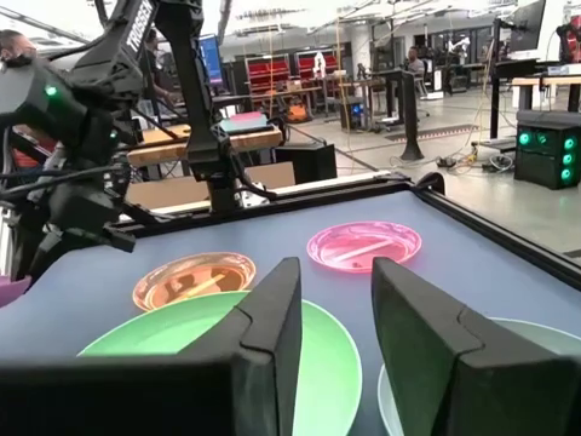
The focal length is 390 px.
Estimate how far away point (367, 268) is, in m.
0.516
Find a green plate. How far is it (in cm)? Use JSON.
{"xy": [161, 331], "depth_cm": 39.7}
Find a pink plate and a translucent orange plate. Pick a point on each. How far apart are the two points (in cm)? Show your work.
Pink plate: at (344, 247), depth ≈ 58.8 cm
Translucent orange plate: at (207, 273), depth ≈ 54.5 cm
Offset across the image ≈ 19.8 cm
Depth offset = 58.8 - 54.5 = 4.3 cm
Straight-line distance = √(offset across the image² + depth offset²) = √(19.8² + 4.3²) = 20.3 cm
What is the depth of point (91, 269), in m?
0.636
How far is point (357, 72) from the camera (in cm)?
481.1
